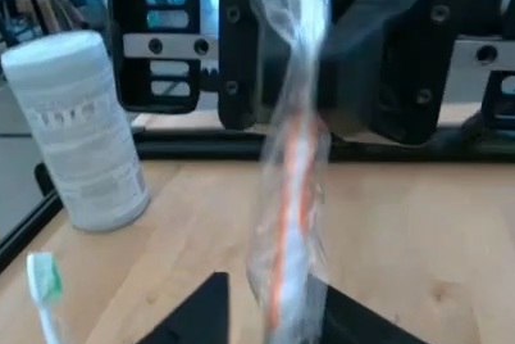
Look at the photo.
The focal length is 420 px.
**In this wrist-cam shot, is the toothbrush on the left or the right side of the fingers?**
Left

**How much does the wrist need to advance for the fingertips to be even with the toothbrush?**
0.12m

